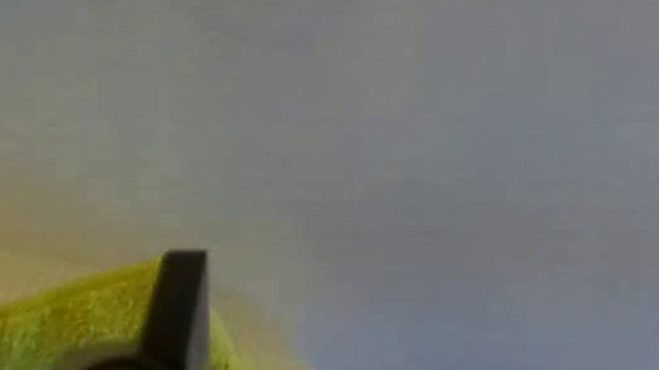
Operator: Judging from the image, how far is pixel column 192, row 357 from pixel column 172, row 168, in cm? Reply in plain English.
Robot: Straight-line distance, pixel column 192, row 357 to pixel column 172, row 168: 38.6 cm.
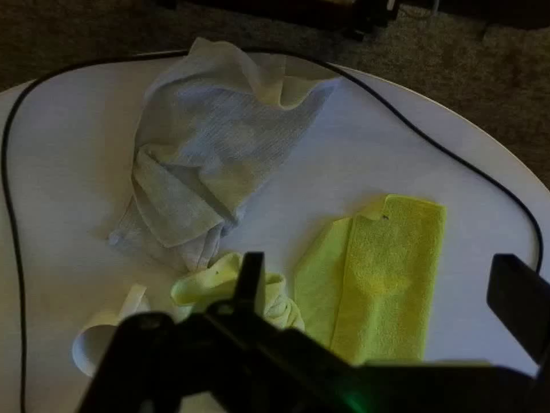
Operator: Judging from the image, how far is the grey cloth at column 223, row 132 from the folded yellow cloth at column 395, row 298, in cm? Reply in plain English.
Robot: Straight-line distance, the grey cloth at column 223, row 132 to the folded yellow cloth at column 395, row 298: 35.2 cm.
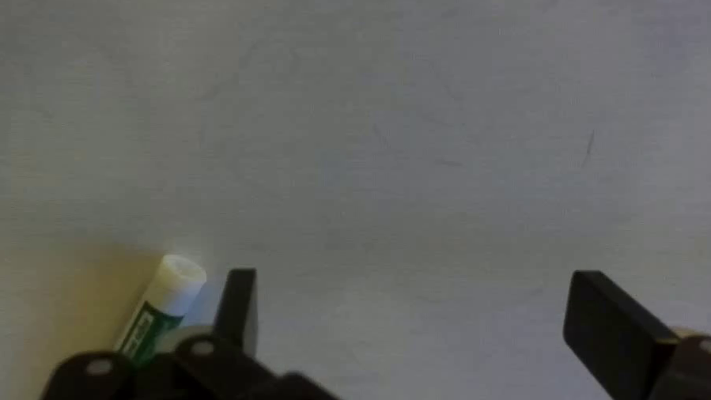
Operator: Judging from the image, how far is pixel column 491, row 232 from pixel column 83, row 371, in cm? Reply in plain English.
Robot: Straight-line distance, pixel column 491, row 232 to pixel column 83, row 371: 17.5 cm.
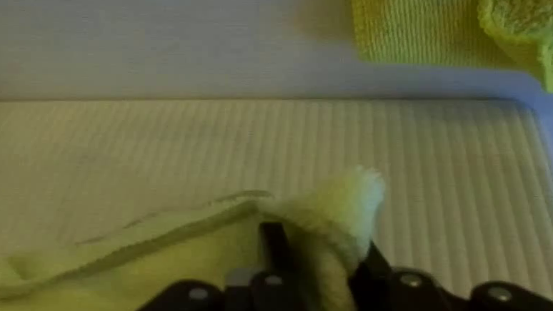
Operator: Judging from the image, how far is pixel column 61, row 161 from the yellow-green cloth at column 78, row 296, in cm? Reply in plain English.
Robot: Straight-line distance, pixel column 61, row 161 to the yellow-green cloth at column 78, row 296: 9.7 cm.
